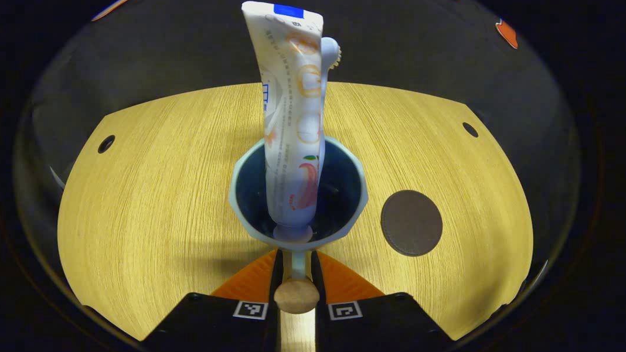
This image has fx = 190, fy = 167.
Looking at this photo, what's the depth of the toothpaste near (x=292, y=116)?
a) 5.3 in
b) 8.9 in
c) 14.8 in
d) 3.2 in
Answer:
d
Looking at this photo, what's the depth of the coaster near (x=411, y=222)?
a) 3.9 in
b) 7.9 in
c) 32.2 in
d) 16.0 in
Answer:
b
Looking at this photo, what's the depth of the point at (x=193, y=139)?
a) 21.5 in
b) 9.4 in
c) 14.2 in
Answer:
b
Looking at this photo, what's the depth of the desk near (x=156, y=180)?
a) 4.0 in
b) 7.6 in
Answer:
b
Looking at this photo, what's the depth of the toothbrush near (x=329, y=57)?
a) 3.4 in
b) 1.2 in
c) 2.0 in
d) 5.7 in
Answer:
a
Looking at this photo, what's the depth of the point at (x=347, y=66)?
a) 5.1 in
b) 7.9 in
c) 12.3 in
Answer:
c
